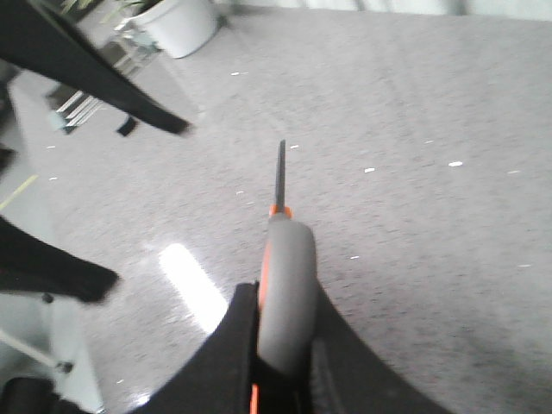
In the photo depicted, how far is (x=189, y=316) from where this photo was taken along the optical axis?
1.516 feet

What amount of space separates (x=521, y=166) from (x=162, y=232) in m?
0.438

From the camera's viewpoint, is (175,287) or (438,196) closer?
(438,196)

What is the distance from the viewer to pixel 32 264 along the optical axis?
14.6 centimetres

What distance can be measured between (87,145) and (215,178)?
48.0cm

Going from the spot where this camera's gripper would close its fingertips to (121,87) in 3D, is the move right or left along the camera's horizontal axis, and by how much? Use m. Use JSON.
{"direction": "left", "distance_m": 0.053}

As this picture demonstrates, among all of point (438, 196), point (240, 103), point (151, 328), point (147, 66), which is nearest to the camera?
point (438, 196)

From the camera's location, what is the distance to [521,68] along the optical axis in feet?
1.467

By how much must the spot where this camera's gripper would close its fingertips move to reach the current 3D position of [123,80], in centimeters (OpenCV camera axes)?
(-5.3, -7.1, 2.4)

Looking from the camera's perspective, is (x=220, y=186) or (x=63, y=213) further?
(x=63, y=213)

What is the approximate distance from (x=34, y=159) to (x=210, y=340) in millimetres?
1161

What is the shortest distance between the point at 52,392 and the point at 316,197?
1.281 ft

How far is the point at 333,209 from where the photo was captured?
1.496ft

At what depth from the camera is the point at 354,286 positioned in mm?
384

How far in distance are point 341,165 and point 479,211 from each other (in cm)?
16.8

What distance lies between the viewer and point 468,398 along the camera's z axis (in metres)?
0.288

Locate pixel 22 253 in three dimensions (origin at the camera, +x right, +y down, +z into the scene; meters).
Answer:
(-0.088, 0.019, 0.146)

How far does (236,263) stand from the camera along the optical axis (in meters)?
0.477

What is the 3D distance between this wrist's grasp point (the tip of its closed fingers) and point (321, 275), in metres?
0.299

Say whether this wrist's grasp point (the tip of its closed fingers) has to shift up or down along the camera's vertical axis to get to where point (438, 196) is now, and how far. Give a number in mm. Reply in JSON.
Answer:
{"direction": "up", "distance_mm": 34}

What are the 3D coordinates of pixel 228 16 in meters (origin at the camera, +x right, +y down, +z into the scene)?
(-0.123, -0.436, 1.023)

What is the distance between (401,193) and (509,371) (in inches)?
7.32

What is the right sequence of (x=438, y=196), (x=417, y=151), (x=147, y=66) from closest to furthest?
(x=438, y=196) → (x=417, y=151) → (x=147, y=66)

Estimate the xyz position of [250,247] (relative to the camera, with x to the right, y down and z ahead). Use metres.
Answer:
(-0.033, 0.057, 0.482)

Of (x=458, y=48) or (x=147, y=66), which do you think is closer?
(x=458, y=48)

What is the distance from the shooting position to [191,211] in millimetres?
584

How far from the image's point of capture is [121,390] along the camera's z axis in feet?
1.460
